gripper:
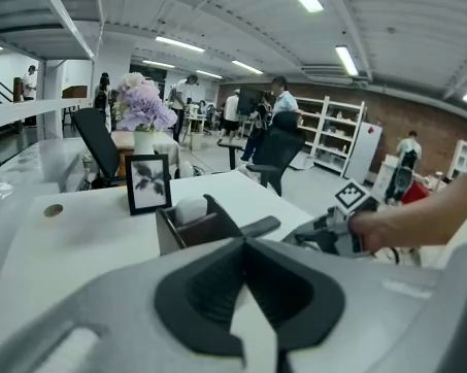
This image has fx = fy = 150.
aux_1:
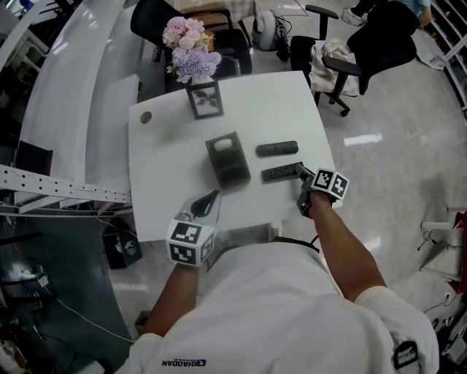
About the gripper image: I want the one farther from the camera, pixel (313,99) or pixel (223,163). Pixel (313,99) lies farther out.
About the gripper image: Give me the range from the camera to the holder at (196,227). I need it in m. Roughly 0.25 m.
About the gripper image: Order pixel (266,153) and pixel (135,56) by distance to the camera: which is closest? Pixel (266,153).
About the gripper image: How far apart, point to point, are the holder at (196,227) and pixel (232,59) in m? That's roughly 5.38 m.
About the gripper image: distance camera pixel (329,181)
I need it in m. Depth: 3.23 m.
